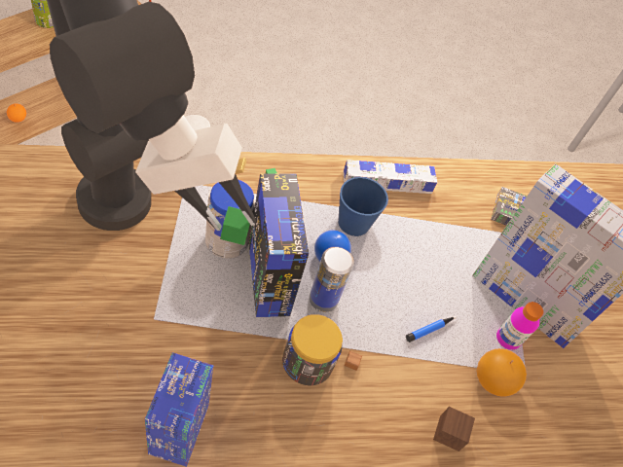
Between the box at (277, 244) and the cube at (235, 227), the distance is 148mm.
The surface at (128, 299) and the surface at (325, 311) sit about 342mm from each other.
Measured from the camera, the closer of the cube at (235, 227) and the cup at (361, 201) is the cube.
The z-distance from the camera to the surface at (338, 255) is 1089mm.
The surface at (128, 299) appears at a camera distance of 1127mm.
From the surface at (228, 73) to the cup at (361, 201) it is 1464mm.
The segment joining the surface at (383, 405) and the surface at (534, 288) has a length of 339mm.
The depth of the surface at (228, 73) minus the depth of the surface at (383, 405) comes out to 1488mm.
